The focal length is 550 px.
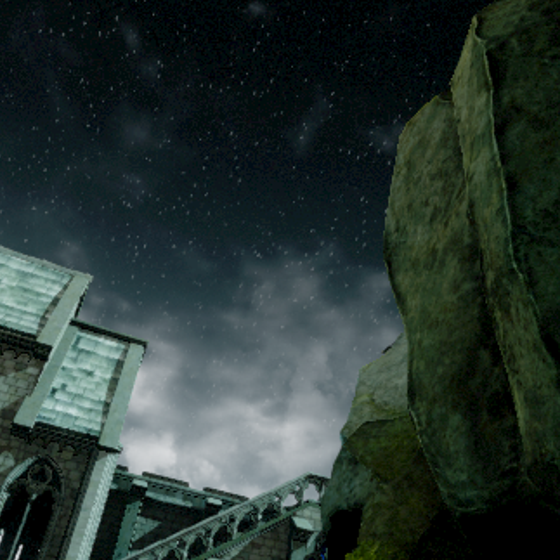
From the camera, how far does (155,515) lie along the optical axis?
72.9ft

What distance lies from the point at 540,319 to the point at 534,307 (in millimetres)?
95

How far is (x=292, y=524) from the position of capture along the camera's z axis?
70.1ft

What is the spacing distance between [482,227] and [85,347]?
2220 centimetres

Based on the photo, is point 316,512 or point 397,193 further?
point 316,512

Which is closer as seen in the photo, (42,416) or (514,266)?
(514,266)

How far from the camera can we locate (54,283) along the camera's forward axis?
2497 cm

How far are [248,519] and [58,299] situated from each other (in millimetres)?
12847

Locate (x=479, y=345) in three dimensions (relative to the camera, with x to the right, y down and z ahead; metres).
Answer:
(1.72, 0.60, 4.85)

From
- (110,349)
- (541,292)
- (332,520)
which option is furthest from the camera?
(110,349)

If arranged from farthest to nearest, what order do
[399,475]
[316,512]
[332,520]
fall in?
[316,512], [332,520], [399,475]

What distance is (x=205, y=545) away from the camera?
19.9 metres

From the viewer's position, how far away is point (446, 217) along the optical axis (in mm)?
6190

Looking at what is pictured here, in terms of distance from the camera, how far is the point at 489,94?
5.10 m

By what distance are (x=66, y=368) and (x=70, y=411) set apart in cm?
268

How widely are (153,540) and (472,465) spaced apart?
20.6 meters

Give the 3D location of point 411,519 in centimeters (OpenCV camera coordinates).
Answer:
(153, 281, 626)

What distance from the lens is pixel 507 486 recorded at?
13.5 ft

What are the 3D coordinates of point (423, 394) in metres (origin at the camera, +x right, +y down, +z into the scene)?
(1.37, 1.12, 5.27)

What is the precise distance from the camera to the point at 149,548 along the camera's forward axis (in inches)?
745

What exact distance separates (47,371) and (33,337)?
1.58 metres

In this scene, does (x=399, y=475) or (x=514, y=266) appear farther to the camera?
(x=399, y=475)

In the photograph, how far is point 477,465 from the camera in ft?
14.5
